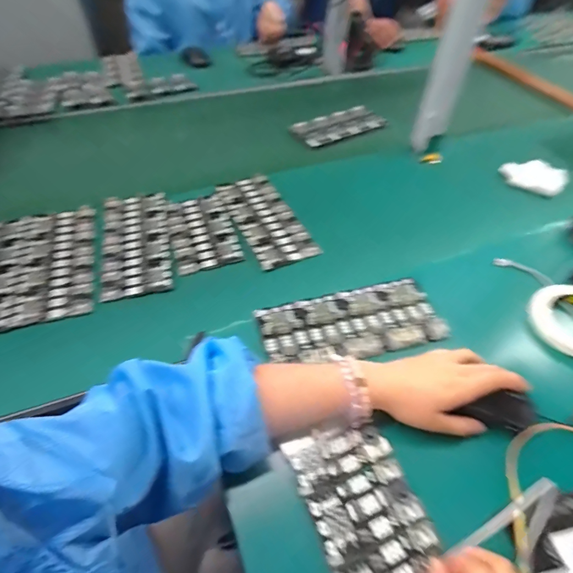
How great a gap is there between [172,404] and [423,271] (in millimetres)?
409

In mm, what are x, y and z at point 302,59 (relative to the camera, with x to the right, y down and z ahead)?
(47, -659, 1089)

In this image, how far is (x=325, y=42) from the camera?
101.7 cm

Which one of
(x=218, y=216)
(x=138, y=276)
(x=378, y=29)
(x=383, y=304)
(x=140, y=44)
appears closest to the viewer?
(x=383, y=304)

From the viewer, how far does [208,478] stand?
1.052ft

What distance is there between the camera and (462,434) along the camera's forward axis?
38.1 centimetres

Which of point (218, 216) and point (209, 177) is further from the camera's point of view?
point (209, 177)

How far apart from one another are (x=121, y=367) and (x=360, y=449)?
0.813 feet

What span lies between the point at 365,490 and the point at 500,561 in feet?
0.370

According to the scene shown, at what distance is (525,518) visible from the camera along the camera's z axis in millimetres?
313

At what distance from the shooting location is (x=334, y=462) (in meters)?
0.366

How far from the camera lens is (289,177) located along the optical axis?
29.19 inches

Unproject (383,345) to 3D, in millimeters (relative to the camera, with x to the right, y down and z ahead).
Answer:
(117, 71, 455)

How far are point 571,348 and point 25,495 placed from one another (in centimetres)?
55.8

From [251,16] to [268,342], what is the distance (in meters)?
1.232

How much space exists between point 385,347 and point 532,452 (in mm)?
171

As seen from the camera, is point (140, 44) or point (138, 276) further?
point (140, 44)

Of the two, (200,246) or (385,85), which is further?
(385,85)

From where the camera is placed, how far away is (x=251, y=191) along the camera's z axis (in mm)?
681

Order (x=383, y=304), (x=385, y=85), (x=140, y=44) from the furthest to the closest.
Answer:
(x=140, y=44), (x=385, y=85), (x=383, y=304)

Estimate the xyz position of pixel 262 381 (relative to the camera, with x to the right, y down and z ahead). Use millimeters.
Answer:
(-24, 93, 367)

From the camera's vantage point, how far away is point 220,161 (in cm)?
113.4

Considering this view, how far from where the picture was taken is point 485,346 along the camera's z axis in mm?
555
